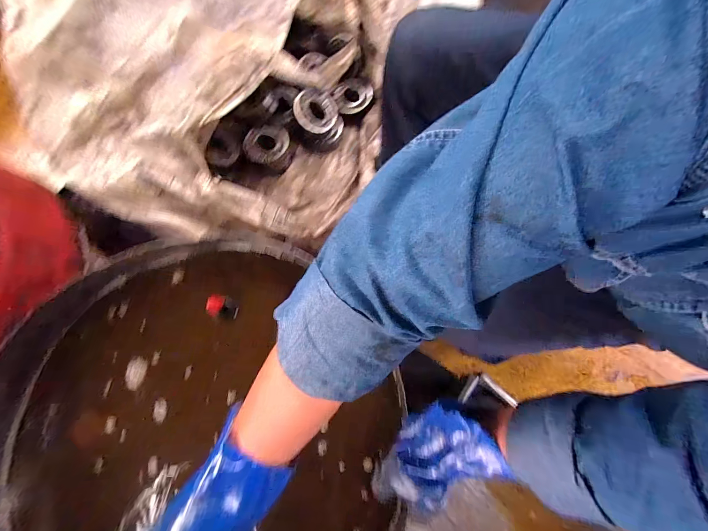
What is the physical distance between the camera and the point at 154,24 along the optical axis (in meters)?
0.607

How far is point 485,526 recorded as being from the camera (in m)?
0.587

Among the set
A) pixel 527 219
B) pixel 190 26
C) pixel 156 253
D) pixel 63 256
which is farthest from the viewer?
pixel 190 26

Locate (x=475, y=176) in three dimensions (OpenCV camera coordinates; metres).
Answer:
(0.056, -0.042, 0.140)

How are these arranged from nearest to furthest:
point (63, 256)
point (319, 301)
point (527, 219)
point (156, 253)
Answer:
1. point (527, 219)
2. point (319, 301)
3. point (156, 253)
4. point (63, 256)

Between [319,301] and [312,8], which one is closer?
[319,301]

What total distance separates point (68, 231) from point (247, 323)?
0.413 m

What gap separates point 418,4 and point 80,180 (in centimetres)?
82.9

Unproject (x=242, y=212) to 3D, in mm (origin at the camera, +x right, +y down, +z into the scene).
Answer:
(-211, -101, 572)

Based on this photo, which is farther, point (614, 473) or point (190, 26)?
point (190, 26)

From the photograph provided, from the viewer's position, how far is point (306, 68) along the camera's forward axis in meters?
0.753

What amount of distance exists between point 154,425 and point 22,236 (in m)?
0.401

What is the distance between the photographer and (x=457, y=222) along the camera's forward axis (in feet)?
0.474

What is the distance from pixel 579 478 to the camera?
23.8cm

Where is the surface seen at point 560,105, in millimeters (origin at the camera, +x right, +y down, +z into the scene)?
(79, -61, 115)

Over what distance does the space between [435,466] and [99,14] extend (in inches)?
35.69

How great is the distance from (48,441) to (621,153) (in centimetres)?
66.6

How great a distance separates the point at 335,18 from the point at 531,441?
0.964 meters

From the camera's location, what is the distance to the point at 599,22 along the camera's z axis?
106 millimetres

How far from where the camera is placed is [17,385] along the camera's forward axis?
0.450 m

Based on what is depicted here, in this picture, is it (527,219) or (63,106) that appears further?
(63,106)

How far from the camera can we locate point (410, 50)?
38.7 centimetres

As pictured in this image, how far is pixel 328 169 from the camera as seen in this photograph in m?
0.850
